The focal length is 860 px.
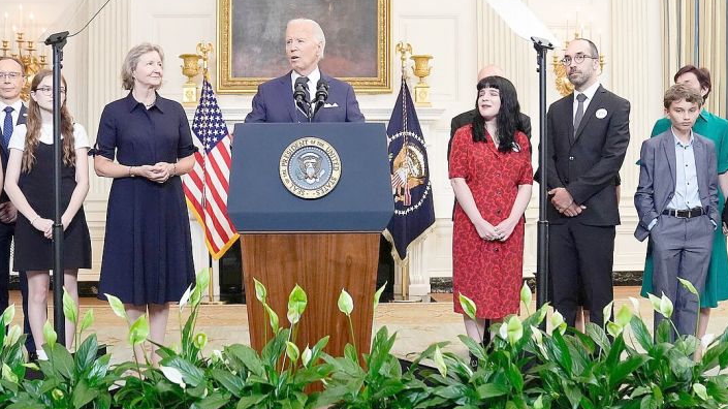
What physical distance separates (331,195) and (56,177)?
97 centimetres

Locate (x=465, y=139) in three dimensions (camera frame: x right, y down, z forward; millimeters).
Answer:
(492, -313, 4207)

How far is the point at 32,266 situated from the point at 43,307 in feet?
0.80

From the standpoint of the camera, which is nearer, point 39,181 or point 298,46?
point 298,46

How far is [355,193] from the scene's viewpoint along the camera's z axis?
2779 mm

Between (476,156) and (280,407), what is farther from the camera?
(476,156)

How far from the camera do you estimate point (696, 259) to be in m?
4.14

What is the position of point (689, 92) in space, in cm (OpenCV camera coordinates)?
(155, -53, 415)

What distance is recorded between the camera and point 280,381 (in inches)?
87.8

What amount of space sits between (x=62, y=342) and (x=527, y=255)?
5873 millimetres

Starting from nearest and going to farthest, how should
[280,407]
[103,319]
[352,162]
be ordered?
1. [280,407]
2. [352,162]
3. [103,319]

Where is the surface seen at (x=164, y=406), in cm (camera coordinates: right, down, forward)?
(-53, 53, 226)

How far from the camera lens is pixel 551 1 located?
8505 mm

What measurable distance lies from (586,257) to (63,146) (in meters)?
2.64

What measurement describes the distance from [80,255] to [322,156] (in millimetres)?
2152

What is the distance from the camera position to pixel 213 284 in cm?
762

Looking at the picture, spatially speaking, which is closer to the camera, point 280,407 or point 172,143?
point 280,407

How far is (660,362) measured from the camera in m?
2.37

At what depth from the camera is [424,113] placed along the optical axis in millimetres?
7978

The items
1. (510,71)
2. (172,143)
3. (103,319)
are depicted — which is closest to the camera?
(172,143)

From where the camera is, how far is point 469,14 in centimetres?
845

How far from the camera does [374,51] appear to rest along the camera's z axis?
8245 mm

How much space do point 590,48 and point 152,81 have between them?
6.82 ft
